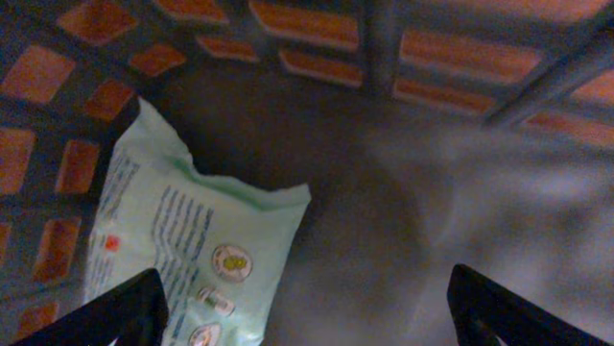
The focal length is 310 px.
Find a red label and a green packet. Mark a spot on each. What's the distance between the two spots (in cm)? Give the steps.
Red label: at (111, 245), depth ~ 11.0 cm
Green packet: at (190, 224), depth ~ 10.0 cm
Offset in the image plane ~ 3.3 cm
Depth offset = 11.0 - 10.0 = 1.0 cm
Straight-line distance = sqrt(offset in the image plane**2 + depth offset**2) = sqrt(3.3**2 + 1.0**2) = 3.4 cm
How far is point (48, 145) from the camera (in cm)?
10.7
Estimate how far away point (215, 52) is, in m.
0.11
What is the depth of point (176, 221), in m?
0.10
